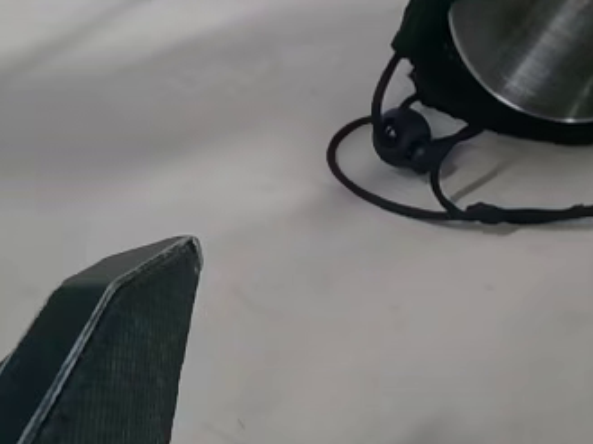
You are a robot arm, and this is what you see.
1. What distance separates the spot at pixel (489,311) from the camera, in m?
0.153
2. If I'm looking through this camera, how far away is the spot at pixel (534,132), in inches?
7.3
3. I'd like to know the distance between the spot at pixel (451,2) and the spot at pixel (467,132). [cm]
3.5
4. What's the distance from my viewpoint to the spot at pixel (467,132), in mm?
191
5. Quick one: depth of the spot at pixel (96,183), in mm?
212
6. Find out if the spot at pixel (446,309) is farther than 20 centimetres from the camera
No.
